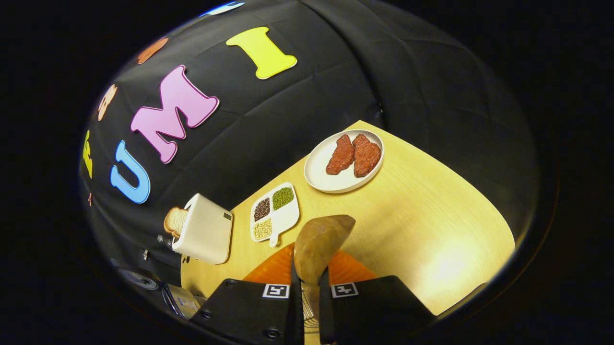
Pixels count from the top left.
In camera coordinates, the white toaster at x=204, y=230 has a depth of 33 centimeters.
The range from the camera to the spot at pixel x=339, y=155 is 37 centimeters.
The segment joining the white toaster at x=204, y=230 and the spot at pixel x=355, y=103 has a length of 79 centimeters.
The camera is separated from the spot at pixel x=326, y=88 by 52 centimeters.
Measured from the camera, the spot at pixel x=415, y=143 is 64 centimeters away.
